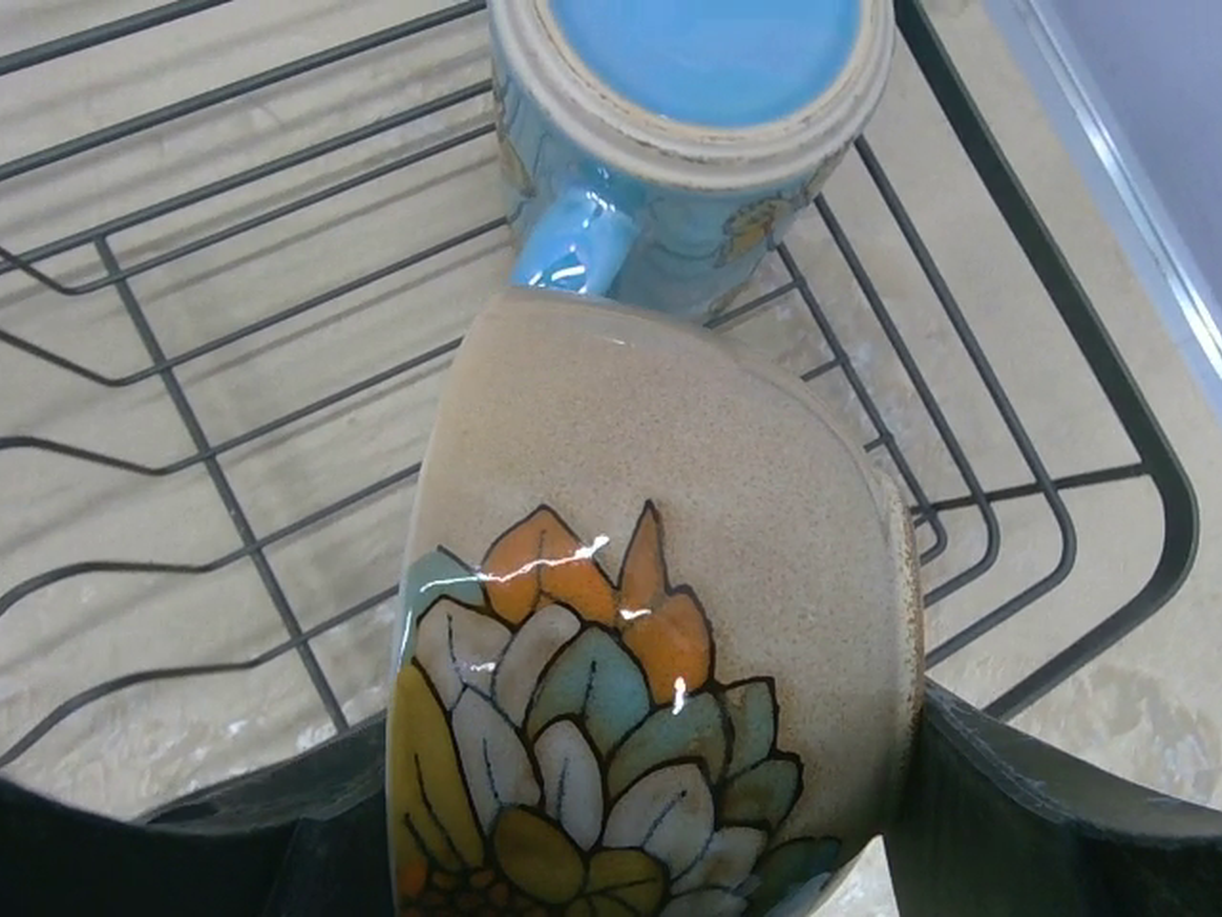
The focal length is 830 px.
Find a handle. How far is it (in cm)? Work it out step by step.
Pixel: (583, 234)
Edges: (536, 226), (617, 269)
Apparent size = √((617 - 536)² + (269 - 226)²) = 92 px
True size ≈ 1.9 cm
Depth = focal length × true size / apparent size = 830 × 1.9 / 92 = 17.1 cm
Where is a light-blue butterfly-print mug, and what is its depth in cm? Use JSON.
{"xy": [684, 106], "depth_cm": 16.1}
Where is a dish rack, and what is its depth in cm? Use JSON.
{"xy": [77, 266], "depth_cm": 26.2}
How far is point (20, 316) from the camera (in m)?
0.257
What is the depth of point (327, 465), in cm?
26.6
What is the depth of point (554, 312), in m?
0.108
